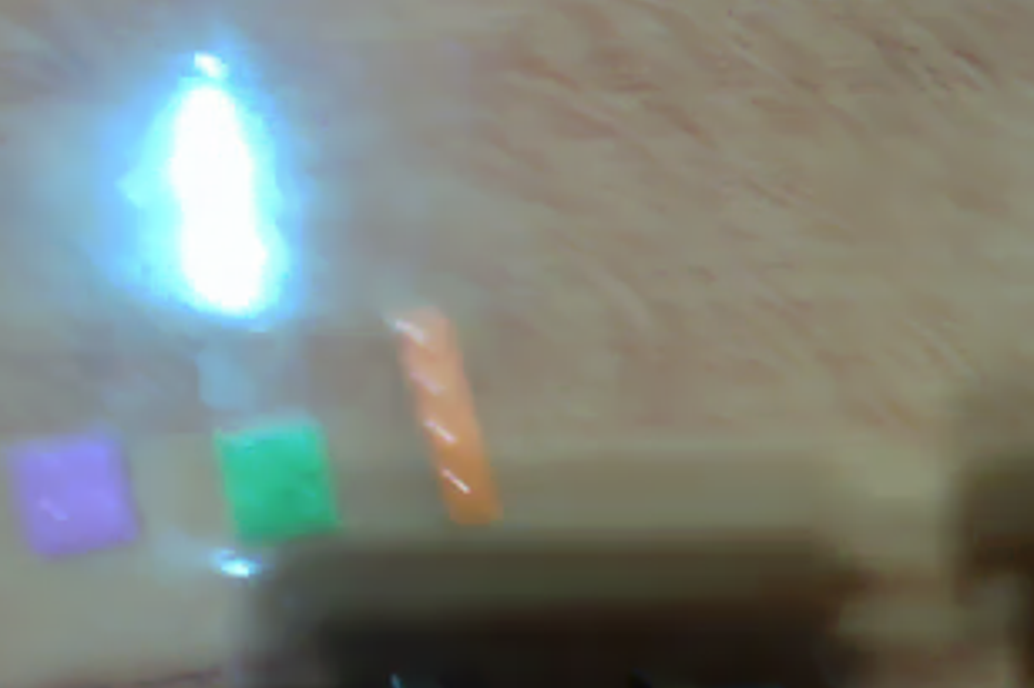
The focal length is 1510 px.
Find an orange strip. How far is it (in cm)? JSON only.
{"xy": [428, 347], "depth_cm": 24.1}
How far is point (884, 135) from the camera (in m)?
0.244
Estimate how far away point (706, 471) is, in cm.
24.3
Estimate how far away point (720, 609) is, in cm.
24.4
